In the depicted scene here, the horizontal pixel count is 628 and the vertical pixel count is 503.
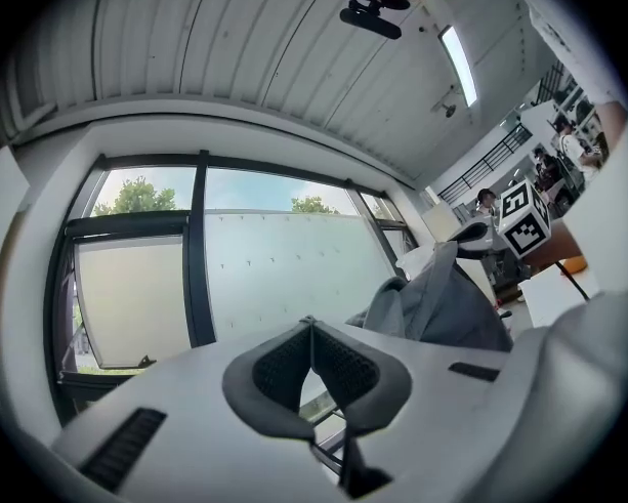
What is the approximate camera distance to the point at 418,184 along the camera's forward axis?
9.849ft

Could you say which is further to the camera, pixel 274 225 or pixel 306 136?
pixel 306 136

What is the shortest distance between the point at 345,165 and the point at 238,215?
4.600 ft

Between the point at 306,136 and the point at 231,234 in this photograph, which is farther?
the point at 306,136

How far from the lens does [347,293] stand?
1.141 metres

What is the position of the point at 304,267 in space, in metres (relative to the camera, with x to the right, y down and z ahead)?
(-0.063, 0.114, 1.061)

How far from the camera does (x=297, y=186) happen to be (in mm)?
1469

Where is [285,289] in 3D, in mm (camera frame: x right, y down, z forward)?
(-174, 232, 918)

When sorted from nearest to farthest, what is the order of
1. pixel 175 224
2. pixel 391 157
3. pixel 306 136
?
pixel 175 224, pixel 306 136, pixel 391 157

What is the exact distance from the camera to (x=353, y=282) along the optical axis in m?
1.225

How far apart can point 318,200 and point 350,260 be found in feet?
2.285

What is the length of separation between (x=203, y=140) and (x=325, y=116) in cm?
122.3

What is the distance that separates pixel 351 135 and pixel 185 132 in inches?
69.86

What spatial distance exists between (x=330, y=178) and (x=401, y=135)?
135.3 centimetres

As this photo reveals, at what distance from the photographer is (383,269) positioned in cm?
151.0

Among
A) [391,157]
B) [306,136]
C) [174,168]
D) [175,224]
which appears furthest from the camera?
[391,157]

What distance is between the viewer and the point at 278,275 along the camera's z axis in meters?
0.939

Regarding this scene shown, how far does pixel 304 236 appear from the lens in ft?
3.918

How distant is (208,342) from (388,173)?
2943 millimetres

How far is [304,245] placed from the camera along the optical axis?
3.778 ft

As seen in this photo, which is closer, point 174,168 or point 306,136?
point 174,168

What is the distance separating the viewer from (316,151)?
1.383 metres

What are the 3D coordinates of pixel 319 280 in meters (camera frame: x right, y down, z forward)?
(0.036, 0.201, 1.069)
